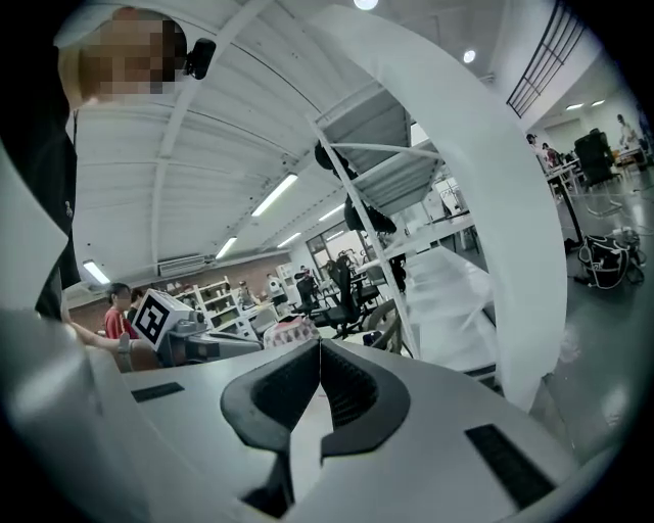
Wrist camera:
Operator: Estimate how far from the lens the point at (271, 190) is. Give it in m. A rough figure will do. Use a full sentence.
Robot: The point at (271, 190) lies at roughly 2.2 m from the camera.
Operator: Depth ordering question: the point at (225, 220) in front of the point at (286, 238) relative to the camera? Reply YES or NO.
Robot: YES
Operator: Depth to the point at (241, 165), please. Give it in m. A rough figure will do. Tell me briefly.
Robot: The point at (241, 165) is at a depth of 1.8 m.
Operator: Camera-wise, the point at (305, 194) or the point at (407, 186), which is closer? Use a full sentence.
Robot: For the point at (305, 194) versus the point at (407, 186), closer to the camera is the point at (407, 186).
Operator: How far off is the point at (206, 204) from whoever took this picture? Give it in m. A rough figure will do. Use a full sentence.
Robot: Relative to the camera, the point at (206, 204) sits at a depth of 2.2 m.
